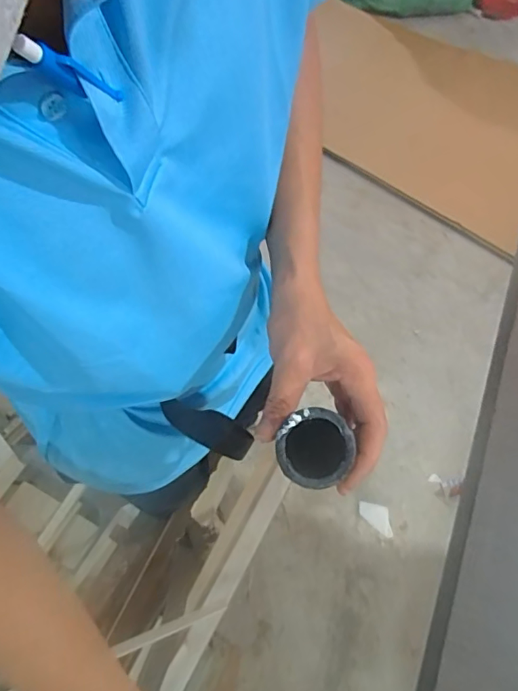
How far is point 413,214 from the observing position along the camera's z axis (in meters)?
1.841

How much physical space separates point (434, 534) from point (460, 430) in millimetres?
329

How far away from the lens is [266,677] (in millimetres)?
1162

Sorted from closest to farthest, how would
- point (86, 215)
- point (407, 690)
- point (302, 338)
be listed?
point (86, 215) < point (302, 338) < point (407, 690)

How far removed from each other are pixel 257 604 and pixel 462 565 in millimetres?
970

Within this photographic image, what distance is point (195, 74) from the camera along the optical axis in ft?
0.867

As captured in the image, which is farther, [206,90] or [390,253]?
[390,253]

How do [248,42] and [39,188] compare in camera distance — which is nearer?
[39,188]

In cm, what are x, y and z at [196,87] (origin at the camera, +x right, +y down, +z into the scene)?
(-3.4, -14.1, 27.1)

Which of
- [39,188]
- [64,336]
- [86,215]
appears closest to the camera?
[39,188]

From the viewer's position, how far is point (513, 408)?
48.2cm

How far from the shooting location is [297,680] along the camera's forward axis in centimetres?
116.7

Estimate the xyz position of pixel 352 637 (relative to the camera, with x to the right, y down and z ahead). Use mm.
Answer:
(228, 714, 1210)

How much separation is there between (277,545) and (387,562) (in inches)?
11.42

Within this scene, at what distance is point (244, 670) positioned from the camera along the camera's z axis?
116.1cm

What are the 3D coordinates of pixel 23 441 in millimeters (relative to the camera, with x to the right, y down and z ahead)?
(-507, 207, 1068)

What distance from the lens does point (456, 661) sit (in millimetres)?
375

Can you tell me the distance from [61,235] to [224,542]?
84.5 centimetres

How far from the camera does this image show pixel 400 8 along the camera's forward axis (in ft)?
7.173

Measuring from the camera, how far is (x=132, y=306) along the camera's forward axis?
0.321m

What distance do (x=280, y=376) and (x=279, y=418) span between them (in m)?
0.031

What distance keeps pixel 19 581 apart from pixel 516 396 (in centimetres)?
46.9

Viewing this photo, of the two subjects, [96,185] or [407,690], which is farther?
[407,690]
